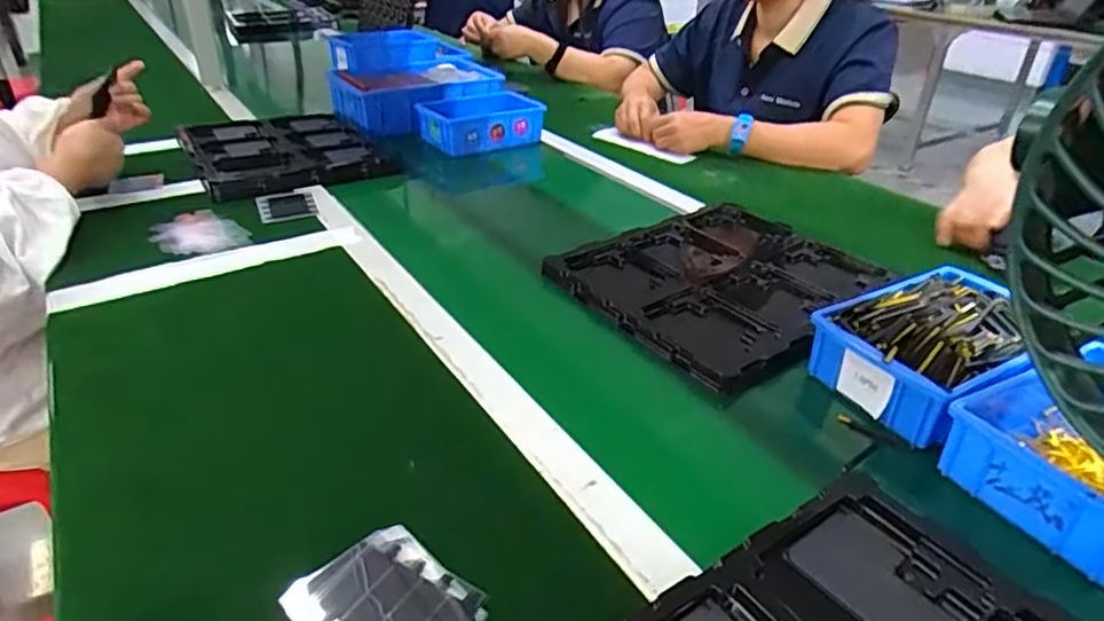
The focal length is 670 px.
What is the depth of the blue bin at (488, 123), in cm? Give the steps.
Edge pixels: (418, 131), (546, 111)
Actual size ~ 23.1 cm
Size in pixels = sqrt((546 - 418)**2 + (131 - 111)**2) = 130 px
Distance = focal length * actual size / size in pixels = 670 * 23.1 / 130 = 119.1 cm
